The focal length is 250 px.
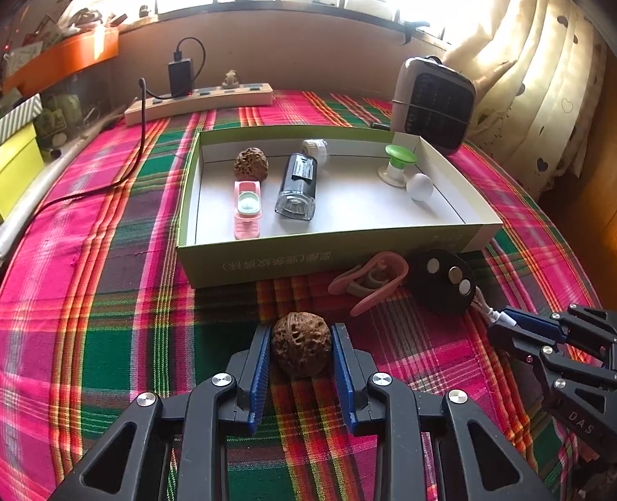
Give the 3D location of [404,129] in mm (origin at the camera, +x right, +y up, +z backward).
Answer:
(128, 163, -297)

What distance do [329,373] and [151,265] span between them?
127 millimetres

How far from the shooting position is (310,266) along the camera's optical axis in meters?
0.143

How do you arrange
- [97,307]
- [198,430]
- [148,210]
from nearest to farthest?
[198,430] → [97,307] → [148,210]

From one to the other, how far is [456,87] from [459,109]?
0.032 meters

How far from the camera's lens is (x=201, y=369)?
0.352ft

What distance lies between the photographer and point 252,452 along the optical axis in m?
0.085

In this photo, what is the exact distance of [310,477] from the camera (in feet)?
0.261

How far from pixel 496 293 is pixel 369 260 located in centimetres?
12.1

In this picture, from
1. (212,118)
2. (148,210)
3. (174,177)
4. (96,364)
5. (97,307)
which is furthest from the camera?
(212,118)

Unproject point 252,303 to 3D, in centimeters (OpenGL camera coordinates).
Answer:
(-3.1, -2.9, -13.6)

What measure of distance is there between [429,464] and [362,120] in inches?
16.92

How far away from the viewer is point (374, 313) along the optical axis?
141 mm

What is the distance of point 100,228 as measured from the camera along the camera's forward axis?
0.513 feet

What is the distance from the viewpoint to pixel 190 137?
266 mm

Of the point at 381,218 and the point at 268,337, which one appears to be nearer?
the point at 268,337

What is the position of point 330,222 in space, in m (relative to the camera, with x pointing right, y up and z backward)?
(0.016, 0.021, -0.185)

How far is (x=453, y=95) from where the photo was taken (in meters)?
0.250

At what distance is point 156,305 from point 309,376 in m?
0.094

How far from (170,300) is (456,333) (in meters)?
0.178

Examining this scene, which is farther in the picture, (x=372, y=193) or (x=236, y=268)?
(x=372, y=193)

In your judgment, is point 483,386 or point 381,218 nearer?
point 483,386

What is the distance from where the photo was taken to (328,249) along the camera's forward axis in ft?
0.442
